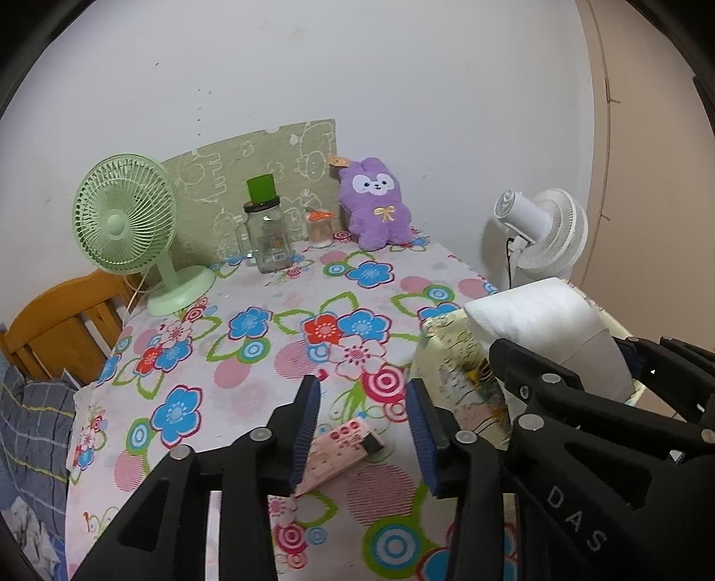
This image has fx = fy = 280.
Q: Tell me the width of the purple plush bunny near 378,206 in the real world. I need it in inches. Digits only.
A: 4.8
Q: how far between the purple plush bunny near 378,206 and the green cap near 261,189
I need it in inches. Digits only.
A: 9.2
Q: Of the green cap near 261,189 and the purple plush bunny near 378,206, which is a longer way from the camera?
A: purple plush bunny
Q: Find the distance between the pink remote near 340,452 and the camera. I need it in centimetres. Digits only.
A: 22.4
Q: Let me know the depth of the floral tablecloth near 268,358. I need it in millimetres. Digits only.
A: 340
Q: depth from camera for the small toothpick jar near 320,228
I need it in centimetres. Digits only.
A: 56.9
